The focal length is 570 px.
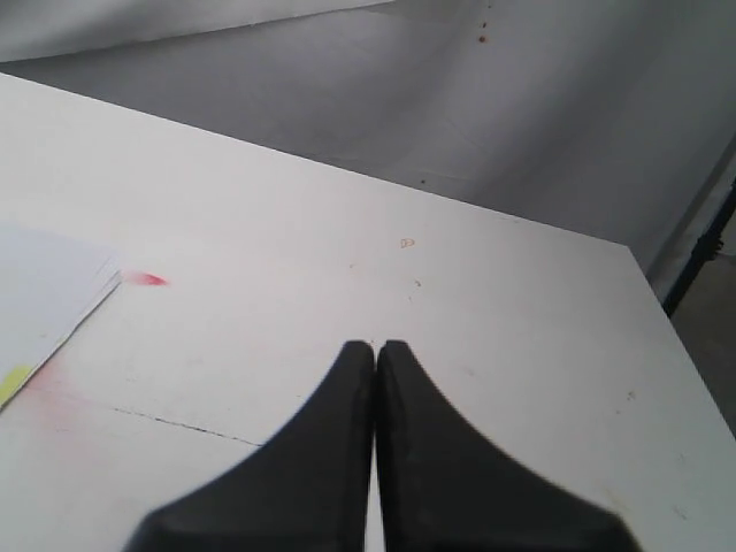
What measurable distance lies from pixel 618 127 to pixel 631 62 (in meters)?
0.100

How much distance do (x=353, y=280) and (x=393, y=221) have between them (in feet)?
0.449

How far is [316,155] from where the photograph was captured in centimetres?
99.0

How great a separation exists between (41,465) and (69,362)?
0.245ft

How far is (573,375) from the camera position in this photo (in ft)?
1.575

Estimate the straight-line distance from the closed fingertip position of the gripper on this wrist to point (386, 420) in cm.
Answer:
3.0

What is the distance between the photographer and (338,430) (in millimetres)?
79

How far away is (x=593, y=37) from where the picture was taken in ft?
2.741

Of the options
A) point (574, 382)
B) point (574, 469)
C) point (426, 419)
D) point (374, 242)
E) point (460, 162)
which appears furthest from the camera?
point (460, 162)

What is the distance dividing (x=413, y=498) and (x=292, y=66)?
0.914 meters

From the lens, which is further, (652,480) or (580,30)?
(580,30)

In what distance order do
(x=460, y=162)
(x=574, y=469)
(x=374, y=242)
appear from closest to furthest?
(x=574, y=469) < (x=374, y=242) < (x=460, y=162)

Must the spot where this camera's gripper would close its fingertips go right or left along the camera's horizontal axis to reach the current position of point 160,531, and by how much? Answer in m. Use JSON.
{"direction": "left", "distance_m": 0.020}

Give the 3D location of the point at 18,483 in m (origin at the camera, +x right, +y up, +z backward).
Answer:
(-0.176, -0.116, -0.290)

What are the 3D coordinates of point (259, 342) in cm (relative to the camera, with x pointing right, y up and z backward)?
(-7.9, -6.5, -41.7)

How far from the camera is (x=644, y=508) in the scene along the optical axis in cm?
38.0

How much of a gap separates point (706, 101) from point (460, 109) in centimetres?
37.2

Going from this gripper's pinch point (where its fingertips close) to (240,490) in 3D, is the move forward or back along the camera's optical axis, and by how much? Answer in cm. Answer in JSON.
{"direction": "back", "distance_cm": 5.8}

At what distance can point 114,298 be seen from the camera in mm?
417

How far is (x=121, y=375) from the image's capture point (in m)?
0.362

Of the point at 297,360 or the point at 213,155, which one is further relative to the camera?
the point at 213,155

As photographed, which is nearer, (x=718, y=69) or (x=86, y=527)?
(x=86, y=527)

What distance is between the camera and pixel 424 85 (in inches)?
35.35

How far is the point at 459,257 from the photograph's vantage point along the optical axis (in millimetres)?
598

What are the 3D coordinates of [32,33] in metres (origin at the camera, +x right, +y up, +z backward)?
(-0.542, 0.357, -0.927)

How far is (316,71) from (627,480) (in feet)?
2.379

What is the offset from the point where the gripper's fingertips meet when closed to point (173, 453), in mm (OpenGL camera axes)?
(-112, -80, -206)
